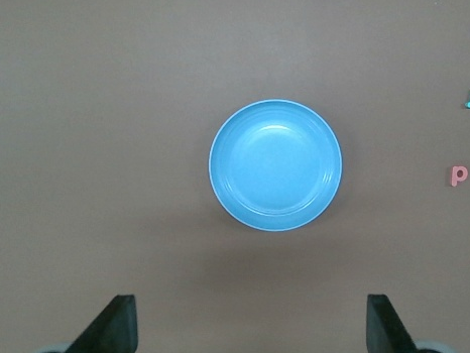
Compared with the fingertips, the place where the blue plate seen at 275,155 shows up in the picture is higher.
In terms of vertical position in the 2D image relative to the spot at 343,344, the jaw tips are further up.
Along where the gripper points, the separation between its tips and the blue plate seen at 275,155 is 43.7 cm.
